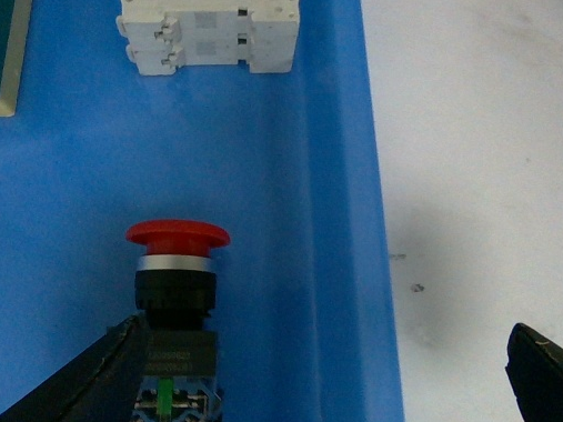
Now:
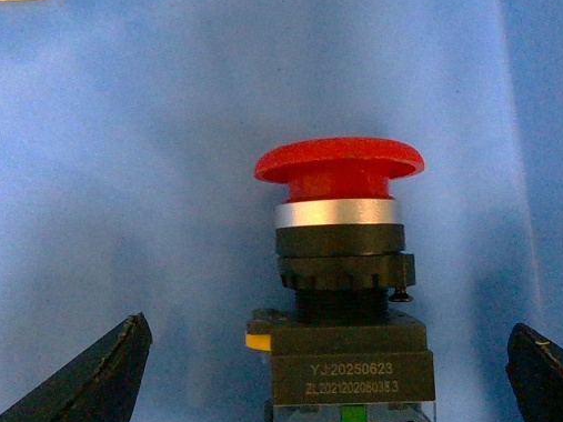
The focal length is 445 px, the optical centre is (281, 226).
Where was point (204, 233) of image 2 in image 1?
[101, 276]
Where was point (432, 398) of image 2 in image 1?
[213, 375]
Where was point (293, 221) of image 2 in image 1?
[147, 266]
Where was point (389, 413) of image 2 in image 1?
[187, 384]
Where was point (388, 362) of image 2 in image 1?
[187, 352]
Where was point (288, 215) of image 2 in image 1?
[144, 263]
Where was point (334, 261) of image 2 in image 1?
[163, 292]
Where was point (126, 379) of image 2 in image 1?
on the gripper
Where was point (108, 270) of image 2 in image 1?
[31, 298]
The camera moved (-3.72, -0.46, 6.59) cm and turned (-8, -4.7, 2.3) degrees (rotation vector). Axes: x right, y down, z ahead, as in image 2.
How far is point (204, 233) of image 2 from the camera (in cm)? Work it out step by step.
In image 1: (101, 276)
Lens distortion: small
Corrected for the turn = (101, 276) rotated by (8, 4.7, -2.3) degrees = (144, 219)
Shift in x = 144 − 204 = -60 px
Pixels from centre = 144 − 281 = -137 px
Depth = (focal length × move right − pixels from centre × move ahead) / shift = (445 × (-3.72) − (-137) × 6.59) / (-60) = (-1655.4 − (-902.83)) / (-60) = -752.57 / (-60) = 12.5 cm
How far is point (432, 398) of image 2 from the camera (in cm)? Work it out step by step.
In image 1: (213, 375)
Lens distortion: small
Corrected for the turn = (213, 375) rotated by (8, 4.7, -2.3) degrees = (256, 309)
Shift in x = 256 − 432 = -176 px
Pixels from centre = 256 − 281 = -25 px
Depth = (focal length × move right − pixels from centre × move ahead) / shift = (445 × (-3.72) − (-25) × 6.59) / (-176) = (-1655.4 − (-164.75)) / (-176) = -1490.65 / (-176) = 8.5 cm
